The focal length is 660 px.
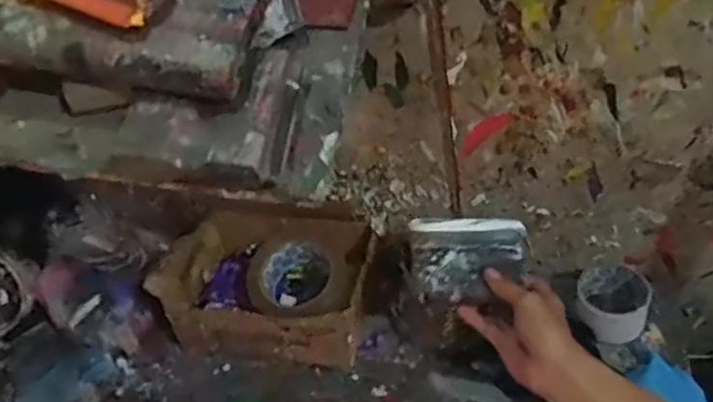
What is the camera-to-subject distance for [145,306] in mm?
788

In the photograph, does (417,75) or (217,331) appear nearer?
(417,75)

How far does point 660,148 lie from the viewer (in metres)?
0.662

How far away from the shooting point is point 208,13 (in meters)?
0.405

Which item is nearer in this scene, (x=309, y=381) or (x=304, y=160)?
(x=304, y=160)

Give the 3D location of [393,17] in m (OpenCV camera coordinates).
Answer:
(0.037, -0.175, 0.631)

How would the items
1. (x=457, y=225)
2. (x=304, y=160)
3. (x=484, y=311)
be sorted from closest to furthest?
1. (x=304, y=160)
2. (x=484, y=311)
3. (x=457, y=225)

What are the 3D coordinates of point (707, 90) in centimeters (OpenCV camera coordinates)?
(34.1, -10.7, 60.8)

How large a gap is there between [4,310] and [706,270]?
832 mm

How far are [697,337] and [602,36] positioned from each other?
461mm

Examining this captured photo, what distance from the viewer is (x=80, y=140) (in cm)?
40.7

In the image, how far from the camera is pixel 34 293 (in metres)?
0.814

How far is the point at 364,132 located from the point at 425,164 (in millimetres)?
77

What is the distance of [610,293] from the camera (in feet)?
2.528

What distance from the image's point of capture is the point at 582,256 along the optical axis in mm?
785

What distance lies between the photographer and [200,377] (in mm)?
759

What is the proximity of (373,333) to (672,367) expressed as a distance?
0.335 metres

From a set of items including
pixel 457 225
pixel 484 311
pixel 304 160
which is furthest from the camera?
pixel 457 225

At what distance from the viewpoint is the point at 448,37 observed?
63.0 centimetres

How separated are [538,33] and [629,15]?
0.272 feet

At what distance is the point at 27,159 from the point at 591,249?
610 millimetres

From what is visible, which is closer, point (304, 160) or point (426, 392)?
point (304, 160)

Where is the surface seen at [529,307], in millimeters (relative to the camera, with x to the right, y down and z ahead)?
(152, 94, 563)
